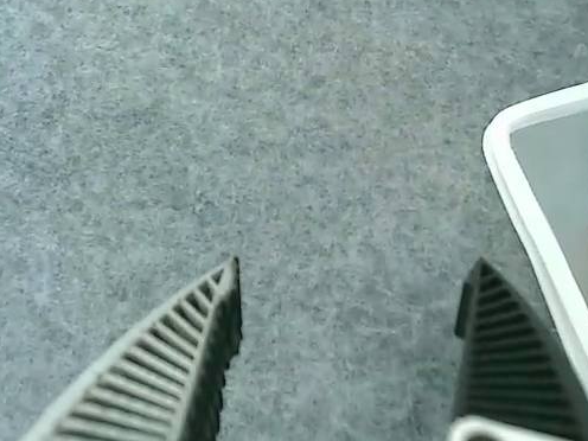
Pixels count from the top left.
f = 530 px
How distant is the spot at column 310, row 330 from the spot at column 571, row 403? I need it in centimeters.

About 17.3 centimeters

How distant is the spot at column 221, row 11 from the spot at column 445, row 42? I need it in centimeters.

About 12.5 centimeters

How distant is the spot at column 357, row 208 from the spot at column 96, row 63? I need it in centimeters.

About 15.9 centimeters

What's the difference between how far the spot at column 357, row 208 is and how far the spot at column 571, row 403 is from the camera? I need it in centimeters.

About 18.4 centimeters

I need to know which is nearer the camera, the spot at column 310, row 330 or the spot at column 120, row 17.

The spot at column 310, row 330

